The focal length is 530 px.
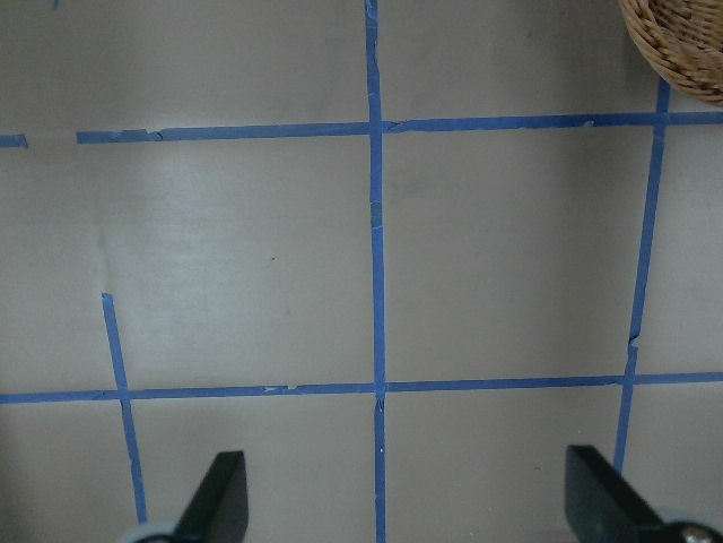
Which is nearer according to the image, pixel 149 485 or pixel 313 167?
pixel 313 167

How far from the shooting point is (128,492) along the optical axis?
20.99 inches

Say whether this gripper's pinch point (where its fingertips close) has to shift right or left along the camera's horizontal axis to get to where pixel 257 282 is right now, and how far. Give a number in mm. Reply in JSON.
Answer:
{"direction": "left", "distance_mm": 107}

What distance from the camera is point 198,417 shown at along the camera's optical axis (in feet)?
1.67

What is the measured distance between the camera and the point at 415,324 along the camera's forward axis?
0.48m

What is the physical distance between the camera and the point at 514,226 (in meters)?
0.46

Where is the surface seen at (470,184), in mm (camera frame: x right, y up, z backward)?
(90, 73, -446)

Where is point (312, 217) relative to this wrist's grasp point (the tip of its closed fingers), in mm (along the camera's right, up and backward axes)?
(-56, 104, -293)

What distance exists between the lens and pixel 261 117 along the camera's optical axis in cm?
43.0

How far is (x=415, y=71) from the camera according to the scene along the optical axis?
420mm

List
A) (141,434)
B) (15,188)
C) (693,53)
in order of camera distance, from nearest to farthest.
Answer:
(693,53)
(15,188)
(141,434)

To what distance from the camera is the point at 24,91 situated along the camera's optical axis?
0.42 metres

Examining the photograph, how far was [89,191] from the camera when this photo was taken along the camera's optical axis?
44.7 centimetres

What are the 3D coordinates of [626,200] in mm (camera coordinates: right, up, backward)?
(225, 61, -450)

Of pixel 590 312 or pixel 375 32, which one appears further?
pixel 590 312

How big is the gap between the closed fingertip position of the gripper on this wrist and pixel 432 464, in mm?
391

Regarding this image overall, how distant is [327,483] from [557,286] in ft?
0.97

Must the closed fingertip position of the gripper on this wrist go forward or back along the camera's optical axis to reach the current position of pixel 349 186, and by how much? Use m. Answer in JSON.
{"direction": "forward", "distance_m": 0.286}

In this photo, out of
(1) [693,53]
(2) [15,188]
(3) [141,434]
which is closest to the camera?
(1) [693,53]

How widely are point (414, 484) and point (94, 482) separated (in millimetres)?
323

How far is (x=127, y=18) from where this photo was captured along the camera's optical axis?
0.41 metres

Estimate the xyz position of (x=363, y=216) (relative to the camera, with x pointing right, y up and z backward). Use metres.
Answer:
(-0.001, 0.047, -0.453)

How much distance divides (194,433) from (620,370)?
41.3 centimetres

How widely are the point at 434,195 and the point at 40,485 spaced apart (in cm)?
48.9

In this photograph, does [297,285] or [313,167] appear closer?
[313,167]

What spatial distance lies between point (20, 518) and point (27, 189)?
1.144 feet

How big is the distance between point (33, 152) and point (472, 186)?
37.0 centimetres
